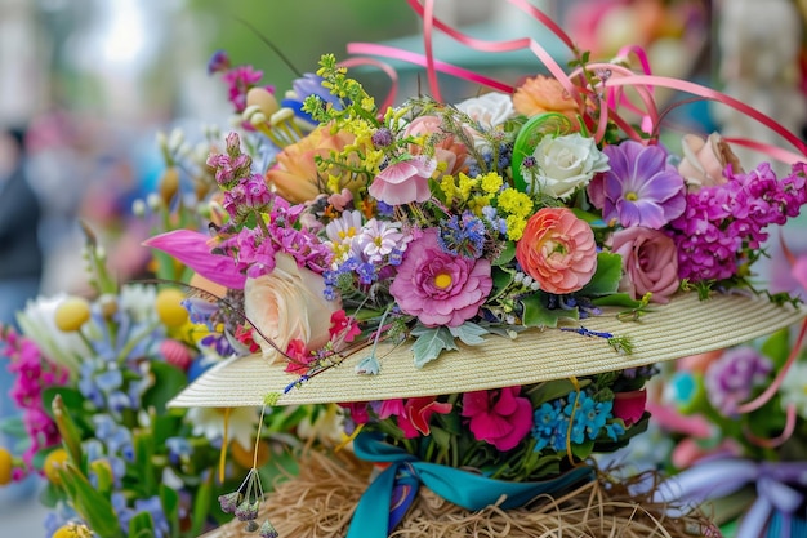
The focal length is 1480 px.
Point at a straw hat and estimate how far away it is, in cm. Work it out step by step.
Location: (505, 355)
Edges: (175, 401), (805, 314)
Apparent size = sqrt((805 - 175)**2 + (401 - 314)**2) = 636 px
Real size ~ 39.9 cm
Depth = focal length * real size / apparent size = 1480 * 39.9 / 636 = 92.8 cm
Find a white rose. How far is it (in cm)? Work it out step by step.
Location: (289, 306)
Edges: (261, 276), (324, 345)
Apparent size = sqrt((324 - 261)**2 + (345 - 276)**2) = 93 px
Real size ~ 6.0 cm
Depth = focal length * real size / apparent size = 1480 * 6.0 / 93 = 95.5 cm
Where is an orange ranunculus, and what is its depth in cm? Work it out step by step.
Location: (304, 165)
Edges: (279, 194), (339, 132)
Apparent size = sqrt((339 - 279)**2 + (194 - 132)**2) = 86 px
Real size ~ 5.8 cm
Depth = focal length * real size / apparent size = 1480 * 5.8 / 86 = 99.8 cm
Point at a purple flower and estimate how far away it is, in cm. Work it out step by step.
Location: (638, 187)
Edges: (605, 172), (683, 208)
Apparent size = sqrt((683 - 605)**2 + (208 - 172)**2) = 86 px
Real size ~ 5.7 cm
Depth = focal length * real size / apparent size = 1480 * 5.7 / 86 = 98.1 cm
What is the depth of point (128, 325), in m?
1.284
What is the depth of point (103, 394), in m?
1.260
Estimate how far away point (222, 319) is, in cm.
101.9
